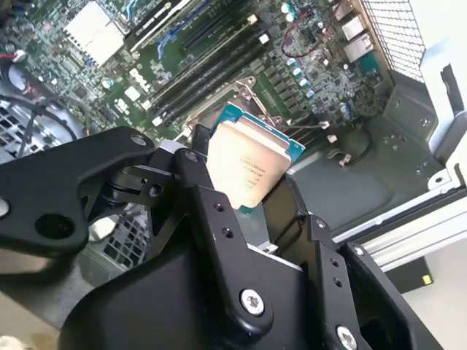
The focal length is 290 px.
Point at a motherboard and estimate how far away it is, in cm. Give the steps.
Location: (153, 67)
Opposite edges: (28, 73), (379, 73)
Span in the image = 379 - 28 = 351 px
True span ≈ 37.5 cm
Distance from the camera = focal length * true span / span in the image = 290 * 37.5 / 351 = 31.0 cm
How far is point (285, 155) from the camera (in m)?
0.14
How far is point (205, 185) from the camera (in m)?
0.10
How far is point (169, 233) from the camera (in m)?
0.10
